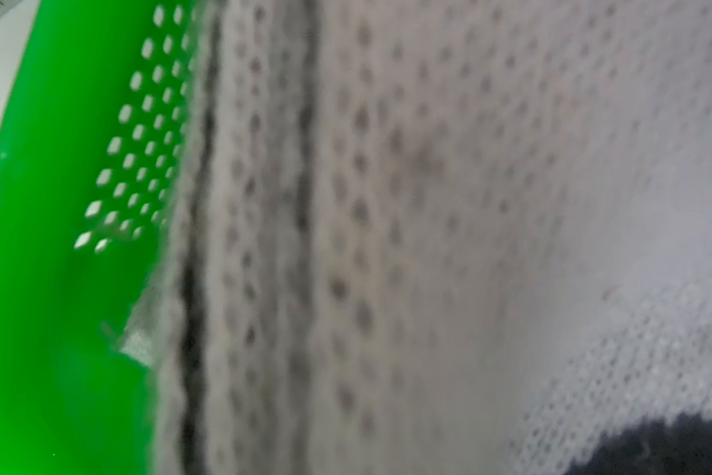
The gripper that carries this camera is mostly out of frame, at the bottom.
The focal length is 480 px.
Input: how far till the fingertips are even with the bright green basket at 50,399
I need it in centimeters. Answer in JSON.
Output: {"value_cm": 1.6}
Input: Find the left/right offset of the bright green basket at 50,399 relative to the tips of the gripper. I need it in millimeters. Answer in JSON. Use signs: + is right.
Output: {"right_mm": -59}
